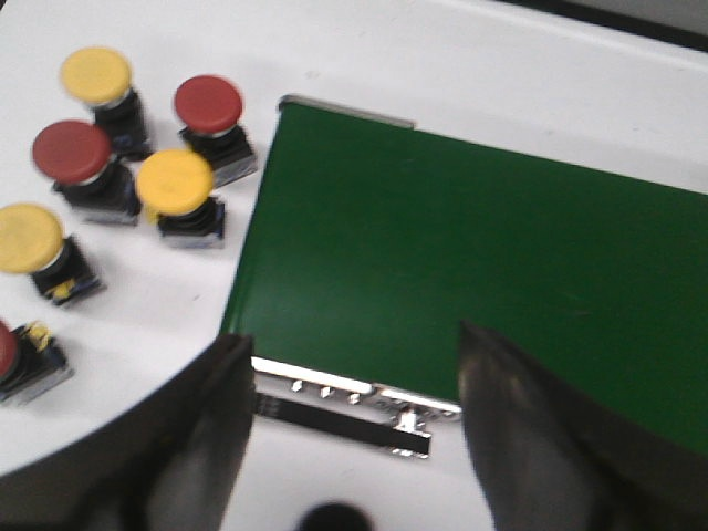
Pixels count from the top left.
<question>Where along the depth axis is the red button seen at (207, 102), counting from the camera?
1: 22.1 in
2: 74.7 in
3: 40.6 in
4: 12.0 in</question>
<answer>4: 12.0 in</answer>
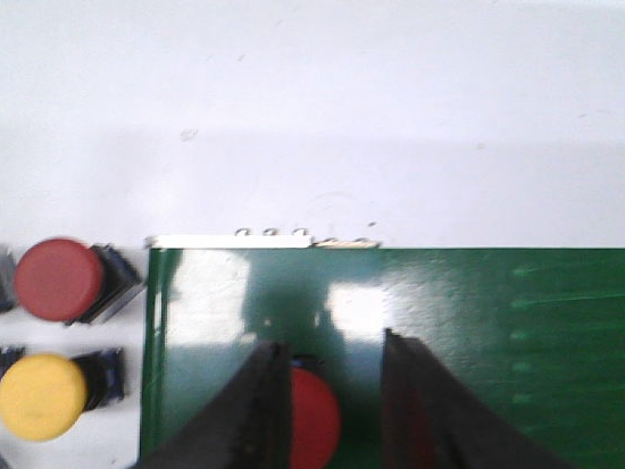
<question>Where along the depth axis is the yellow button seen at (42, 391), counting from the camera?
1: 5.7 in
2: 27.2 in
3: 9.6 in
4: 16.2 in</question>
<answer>3: 9.6 in</answer>
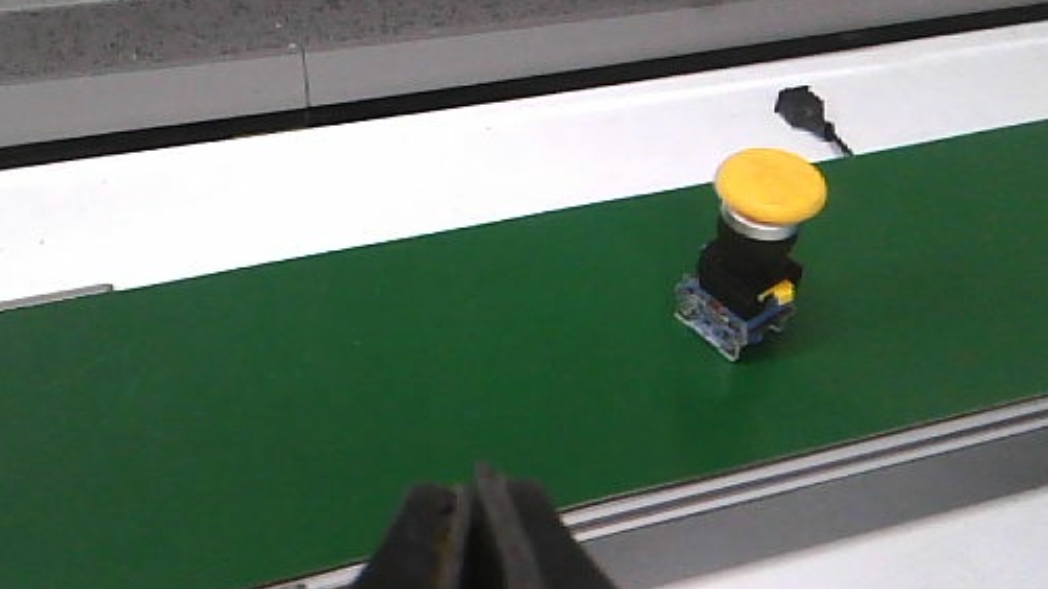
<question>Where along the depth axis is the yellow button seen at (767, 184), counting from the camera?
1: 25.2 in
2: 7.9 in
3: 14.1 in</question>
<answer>3: 14.1 in</answer>
